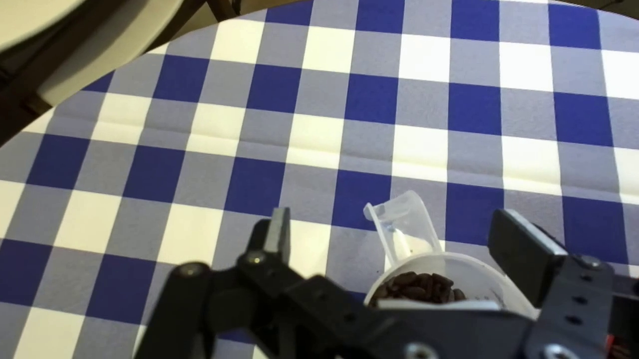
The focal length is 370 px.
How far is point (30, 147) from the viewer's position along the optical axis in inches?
12.02

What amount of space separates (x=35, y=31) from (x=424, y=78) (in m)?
0.56

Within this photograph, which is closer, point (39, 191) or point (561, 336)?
point (561, 336)

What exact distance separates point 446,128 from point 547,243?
0.17 m

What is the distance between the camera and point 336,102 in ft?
0.99

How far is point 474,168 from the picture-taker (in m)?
0.28

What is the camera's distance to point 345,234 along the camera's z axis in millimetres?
265

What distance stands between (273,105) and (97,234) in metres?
0.17

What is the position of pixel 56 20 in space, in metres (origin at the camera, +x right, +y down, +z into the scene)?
(-0.381, -0.232, 0.534)

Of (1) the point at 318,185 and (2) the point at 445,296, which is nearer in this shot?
(2) the point at 445,296

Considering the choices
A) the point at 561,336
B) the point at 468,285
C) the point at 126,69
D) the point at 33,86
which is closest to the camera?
the point at 561,336

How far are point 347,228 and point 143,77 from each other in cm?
22.1

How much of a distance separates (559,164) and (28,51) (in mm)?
749

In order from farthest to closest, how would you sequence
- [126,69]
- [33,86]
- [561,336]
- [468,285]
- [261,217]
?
[33,86] → [126,69] → [261,217] → [468,285] → [561,336]

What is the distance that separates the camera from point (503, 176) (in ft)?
0.89

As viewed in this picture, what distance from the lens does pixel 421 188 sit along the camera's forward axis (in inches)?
10.74

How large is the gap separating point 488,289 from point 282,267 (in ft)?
0.42

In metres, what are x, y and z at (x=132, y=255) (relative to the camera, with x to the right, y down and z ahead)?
(-0.138, 0.056, 0.270)

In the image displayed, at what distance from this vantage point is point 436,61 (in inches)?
12.09

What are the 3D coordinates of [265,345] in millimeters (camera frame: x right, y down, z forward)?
(-16, 49, 108)

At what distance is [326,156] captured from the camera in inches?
11.25

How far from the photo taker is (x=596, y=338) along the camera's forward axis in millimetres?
77

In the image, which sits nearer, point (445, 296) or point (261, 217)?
point (445, 296)
